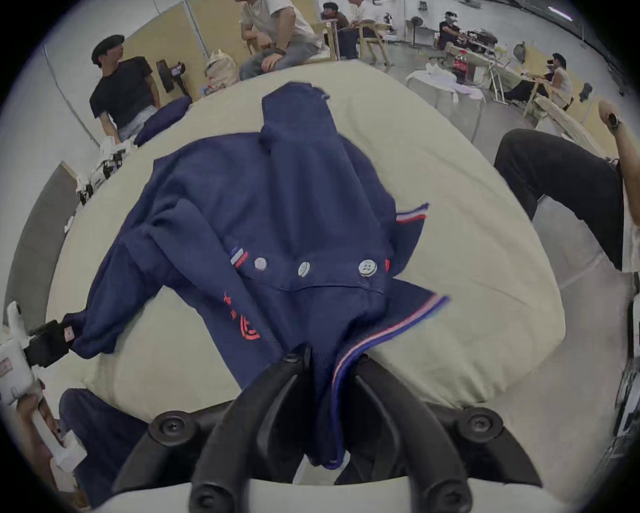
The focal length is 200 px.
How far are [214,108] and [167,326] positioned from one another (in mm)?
689

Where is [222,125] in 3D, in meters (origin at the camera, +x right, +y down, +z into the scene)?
(-0.248, -0.331, 0.397)

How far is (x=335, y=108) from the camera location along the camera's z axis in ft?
1.12

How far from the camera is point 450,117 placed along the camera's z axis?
22.54 inches

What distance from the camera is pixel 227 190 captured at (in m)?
0.23

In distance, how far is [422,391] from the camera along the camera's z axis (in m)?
0.13

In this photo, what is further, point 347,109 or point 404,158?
point 347,109

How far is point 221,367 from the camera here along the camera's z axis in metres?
0.17

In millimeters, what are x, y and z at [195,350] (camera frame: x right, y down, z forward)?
(-137, 101, 176)

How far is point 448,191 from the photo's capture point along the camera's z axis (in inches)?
8.54

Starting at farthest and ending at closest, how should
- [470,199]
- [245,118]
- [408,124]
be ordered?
1. [245,118]
2. [408,124]
3. [470,199]

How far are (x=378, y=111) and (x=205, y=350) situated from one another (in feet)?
1.57

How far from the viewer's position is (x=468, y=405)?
11.9 cm

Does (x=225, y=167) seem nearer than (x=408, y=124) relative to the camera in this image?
Yes

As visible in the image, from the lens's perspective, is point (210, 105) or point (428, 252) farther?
point (210, 105)

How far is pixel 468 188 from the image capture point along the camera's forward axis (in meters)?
0.21

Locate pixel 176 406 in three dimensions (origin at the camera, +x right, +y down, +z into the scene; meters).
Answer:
(-0.169, 0.171, 0.148)

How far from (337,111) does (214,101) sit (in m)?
0.59

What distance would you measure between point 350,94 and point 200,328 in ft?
1.79

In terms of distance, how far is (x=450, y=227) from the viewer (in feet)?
0.64

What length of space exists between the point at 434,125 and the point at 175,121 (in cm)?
92.8

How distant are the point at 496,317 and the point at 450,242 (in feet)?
0.32

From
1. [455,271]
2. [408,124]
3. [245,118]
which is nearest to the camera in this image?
[455,271]
